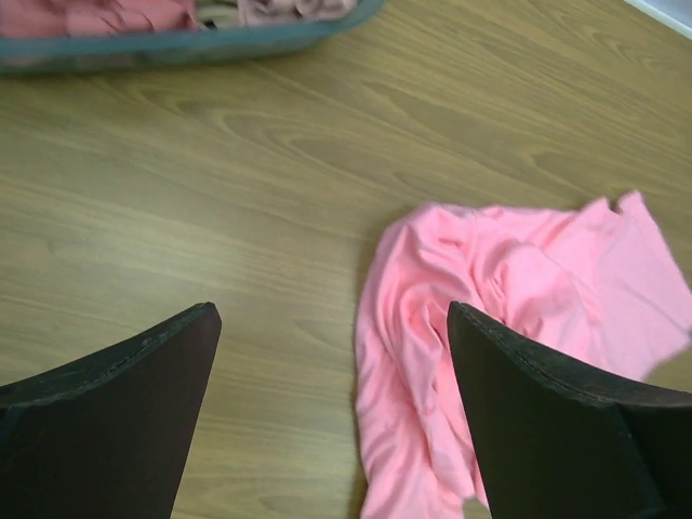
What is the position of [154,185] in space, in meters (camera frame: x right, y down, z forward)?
(-0.146, -0.060, 0.316)

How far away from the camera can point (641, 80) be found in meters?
0.493

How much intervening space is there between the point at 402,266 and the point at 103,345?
228 millimetres

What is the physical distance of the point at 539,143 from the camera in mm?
432

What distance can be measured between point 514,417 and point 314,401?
0.858 feet

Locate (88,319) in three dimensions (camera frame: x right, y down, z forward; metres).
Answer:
(-0.183, 0.038, 0.294)

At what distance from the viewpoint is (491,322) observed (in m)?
0.119

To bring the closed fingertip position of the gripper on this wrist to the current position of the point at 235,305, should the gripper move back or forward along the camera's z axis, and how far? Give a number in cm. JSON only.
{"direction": "forward", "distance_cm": 17.6}

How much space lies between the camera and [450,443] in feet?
1.149

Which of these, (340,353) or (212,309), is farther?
(340,353)

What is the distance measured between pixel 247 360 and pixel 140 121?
19.8cm

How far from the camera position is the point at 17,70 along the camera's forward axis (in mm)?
283

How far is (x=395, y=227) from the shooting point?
342mm

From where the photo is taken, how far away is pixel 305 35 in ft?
0.969

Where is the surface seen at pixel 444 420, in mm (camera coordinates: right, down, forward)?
(81, 130, 354)

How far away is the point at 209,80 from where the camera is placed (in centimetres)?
33.6

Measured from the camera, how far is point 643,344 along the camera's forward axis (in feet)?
1.473

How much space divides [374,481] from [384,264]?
175 millimetres

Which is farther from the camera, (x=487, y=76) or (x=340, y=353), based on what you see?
(x=487, y=76)

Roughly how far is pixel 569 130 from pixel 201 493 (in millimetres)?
483

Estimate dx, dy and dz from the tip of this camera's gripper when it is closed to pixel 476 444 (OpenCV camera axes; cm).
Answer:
(4.3, 3.6, -2.6)

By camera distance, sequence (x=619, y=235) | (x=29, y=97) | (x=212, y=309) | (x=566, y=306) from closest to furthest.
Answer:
(x=212, y=309), (x=29, y=97), (x=566, y=306), (x=619, y=235)

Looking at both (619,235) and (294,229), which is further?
(619,235)

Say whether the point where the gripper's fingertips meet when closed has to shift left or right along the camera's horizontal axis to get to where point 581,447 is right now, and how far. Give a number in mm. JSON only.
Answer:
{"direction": "right", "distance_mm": 43}

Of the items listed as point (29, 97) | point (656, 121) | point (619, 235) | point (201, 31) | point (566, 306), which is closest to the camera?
point (201, 31)

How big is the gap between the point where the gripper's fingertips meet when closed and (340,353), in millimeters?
205

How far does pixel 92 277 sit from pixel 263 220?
0.129m
